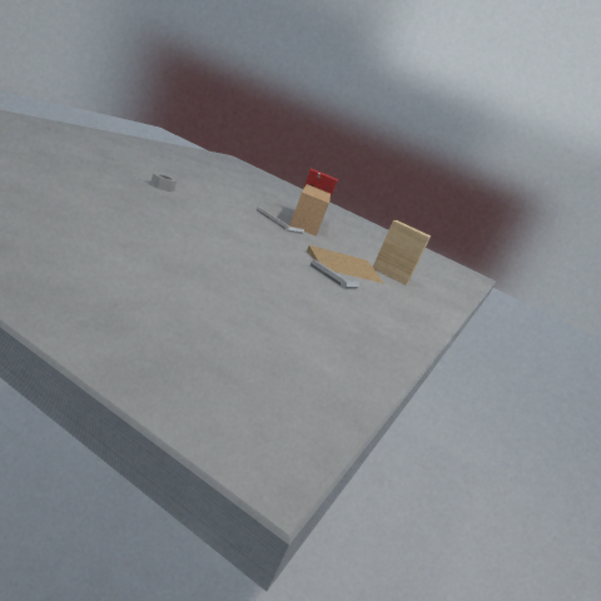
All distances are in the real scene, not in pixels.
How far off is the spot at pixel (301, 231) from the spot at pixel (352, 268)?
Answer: Roughly 0.114m
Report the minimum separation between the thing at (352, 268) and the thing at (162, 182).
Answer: Roughly 0.184m
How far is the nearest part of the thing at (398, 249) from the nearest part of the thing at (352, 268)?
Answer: Roughly 0.011m
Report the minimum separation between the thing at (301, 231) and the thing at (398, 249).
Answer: Roughly 0.107m
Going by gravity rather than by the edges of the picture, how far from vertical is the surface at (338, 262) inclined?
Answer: Roughly 80 deg
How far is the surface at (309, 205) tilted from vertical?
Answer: Roughly 0 deg
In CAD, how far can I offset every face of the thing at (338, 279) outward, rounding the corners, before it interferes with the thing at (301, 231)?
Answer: Roughly 0.119m
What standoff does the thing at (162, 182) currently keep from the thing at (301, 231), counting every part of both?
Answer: Roughly 0.119m
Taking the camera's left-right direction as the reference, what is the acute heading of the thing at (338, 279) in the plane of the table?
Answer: Roughly 45 deg
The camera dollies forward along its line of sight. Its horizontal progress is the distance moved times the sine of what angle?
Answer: Roughly 70 deg
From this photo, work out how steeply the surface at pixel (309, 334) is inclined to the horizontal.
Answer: Roughly 0 deg
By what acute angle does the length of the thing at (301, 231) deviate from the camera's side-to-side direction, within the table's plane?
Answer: Roughly 49 deg
